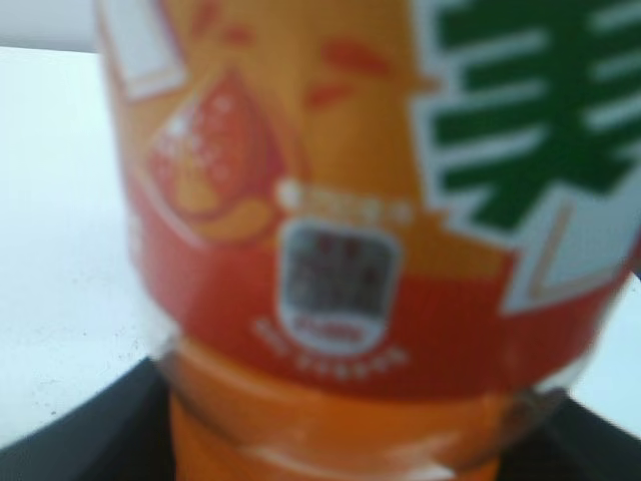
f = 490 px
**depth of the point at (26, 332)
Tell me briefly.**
About 6.5 inches from the camera.

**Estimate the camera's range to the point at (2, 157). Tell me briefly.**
9.4 inches.

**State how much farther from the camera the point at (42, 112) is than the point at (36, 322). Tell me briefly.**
4.3 inches behind.

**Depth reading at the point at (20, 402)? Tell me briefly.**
About 5.7 inches from the camera.

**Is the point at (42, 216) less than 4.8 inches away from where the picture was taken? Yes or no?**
No.

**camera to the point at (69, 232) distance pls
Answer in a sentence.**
That's 8.1 inches.

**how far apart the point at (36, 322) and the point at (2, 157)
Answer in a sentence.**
I get 4.4 inches.

